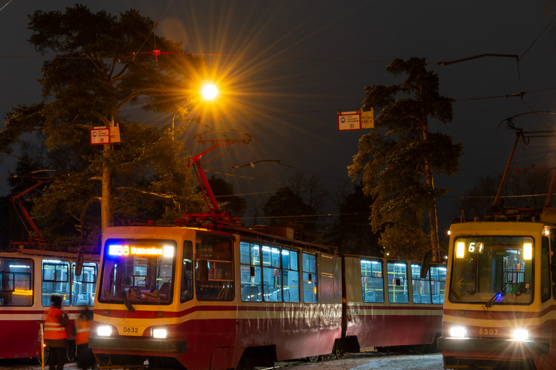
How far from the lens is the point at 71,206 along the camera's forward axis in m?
29.8

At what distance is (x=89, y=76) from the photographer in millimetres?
28061

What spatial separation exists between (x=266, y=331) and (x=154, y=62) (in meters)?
14.9

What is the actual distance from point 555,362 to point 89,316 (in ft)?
28.9

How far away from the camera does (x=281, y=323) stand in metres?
16.9

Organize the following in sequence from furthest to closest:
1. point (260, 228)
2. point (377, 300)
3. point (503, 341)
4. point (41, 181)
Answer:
1. point (41, 181)
2. point (377, 300)
3. point (260, 228)
4. point (503, 341)

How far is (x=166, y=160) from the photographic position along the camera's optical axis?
27605mm

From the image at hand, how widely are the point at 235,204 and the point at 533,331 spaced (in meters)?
51.5

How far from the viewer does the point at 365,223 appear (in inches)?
2800

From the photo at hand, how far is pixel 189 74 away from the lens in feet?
93.5

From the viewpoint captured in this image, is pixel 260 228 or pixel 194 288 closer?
pixel 194 288

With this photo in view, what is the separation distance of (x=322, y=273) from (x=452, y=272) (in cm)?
597

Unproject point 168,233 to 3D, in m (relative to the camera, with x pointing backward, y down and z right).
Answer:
(-14.01, 0.90, -2.00)

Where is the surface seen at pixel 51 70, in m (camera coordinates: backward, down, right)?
(-27.85, -4.08, -8.09)

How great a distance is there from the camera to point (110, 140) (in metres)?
24.5

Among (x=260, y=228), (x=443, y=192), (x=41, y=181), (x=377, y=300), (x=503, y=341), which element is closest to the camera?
(x=503, y=341)

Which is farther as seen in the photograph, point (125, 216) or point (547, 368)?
point (125, 216)

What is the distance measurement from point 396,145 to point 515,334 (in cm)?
2380

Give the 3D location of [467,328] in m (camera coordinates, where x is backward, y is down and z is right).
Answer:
(-13.26, 2.51, 3.33)

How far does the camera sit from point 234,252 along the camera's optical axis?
1511cm

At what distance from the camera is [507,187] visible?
5640cm

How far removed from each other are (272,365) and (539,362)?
6.28 meters

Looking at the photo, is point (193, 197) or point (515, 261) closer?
point (515, 261)
